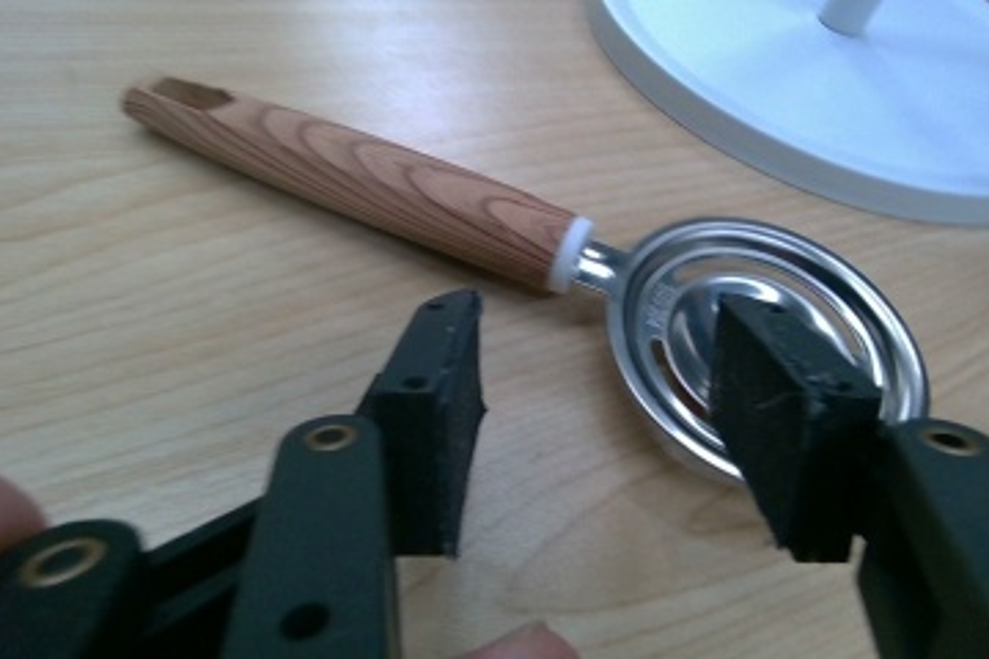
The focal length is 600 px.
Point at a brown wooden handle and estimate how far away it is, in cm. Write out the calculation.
Location: (429, 201)
Endpoints: (338, 213), (367, 136)
Apparent size = √((367 − 338)² + (213 − 136)²) = 82 px
Physical size ≈ 1.9 cm
Distance = focal length × physical size ÷ apparent size = 600 × 1.9 ÷ 82 = 13.9 cm
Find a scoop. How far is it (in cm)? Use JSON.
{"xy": [710, 256], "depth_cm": 14.7}
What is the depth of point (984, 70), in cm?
24.3
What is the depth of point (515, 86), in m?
0.195
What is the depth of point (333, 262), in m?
0.141
